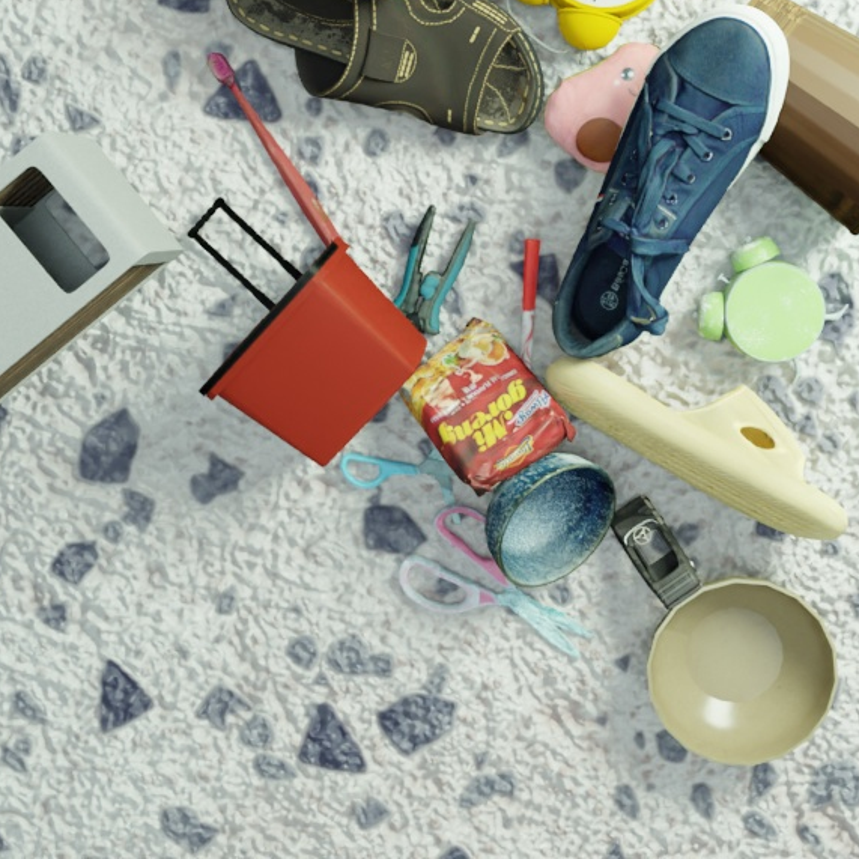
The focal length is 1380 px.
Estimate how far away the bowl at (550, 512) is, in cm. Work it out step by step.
Edges: (550, 453), (550, 583)
Actual size ≈ 10.4 cm
Size in pixels = 583 − 453 = 130 px
Distance = focal length × actual size / size in pixels = 1380 × 10.4 / 130 = 110.4 cm
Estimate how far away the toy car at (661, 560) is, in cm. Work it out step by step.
Edges: (622, 504), (685, 599)
Actual size ≈ 9.1 cm
Size in pixels = √((685 − 622)² + (599 − 504)²) = 114 px
Distance = focal length × actual size / size in pixels = 1380 × 9.1 / 114 = 110.2 cm
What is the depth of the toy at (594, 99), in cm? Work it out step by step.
Edges: (643, 42), (587, 167)
Actual size ≈ 10.8 cm
Size in pixels = √((643 − 587)² + (167 − 42)²) = 137 px
Distance = focal length × actual size / size in pixels = 1380 × 10.8 / 137 = 108.8 cm
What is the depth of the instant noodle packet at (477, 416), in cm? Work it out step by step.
Edges: (437, 350), (531, 464)
Actual size ≈ 11.5 cm
Size in pixels = √((531 − 437)² + (464 − 350)²) = 148 px
Distance = focal length × actual size / size in pixels = 1380 × 11.5 / 148 = 107.2 cm
